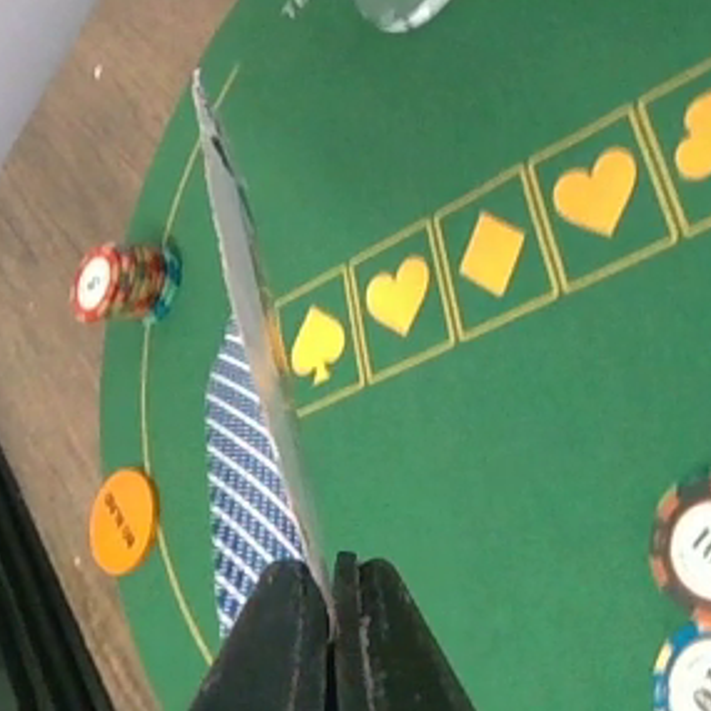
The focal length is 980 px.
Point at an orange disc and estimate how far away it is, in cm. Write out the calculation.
Position in the image: (123, 527)
Edges: (124, 470), (124, 572)
Size in the image = 572 - 470 = 102 px
True size ≈ 4.8 cm
Depth = focal length · true size / size in the image = 980 · 4.8 / 102 = 46.1 cm
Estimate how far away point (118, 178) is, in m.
0.572
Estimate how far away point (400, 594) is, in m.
0.082
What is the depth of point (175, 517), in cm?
44.9
